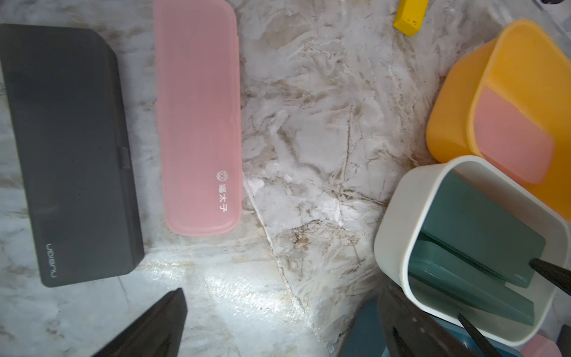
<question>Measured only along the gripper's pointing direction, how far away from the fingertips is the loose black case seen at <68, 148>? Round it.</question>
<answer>10 cm more.</answer>
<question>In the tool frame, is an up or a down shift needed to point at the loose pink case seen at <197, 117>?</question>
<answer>For pointing at the loose pink case seen at <197, 117>, the required vertical shift in the end effector's frame is up.</answer>
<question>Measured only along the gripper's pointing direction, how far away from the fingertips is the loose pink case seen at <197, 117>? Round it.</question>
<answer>14 cm more.</answer>
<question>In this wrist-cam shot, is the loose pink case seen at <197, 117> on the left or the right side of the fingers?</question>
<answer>The answer is left.</answer>
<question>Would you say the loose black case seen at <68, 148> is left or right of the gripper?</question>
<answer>Left.</answer>
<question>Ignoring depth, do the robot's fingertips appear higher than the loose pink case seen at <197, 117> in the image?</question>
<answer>No.</answer>
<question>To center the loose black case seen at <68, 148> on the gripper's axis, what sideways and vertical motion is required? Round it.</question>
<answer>Shift 17 cm to the left and 4 cm up.</answer>
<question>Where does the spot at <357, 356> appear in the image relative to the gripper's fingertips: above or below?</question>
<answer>The spot at <357, 356> appears below the gripper's fingertips in the image.</answer>
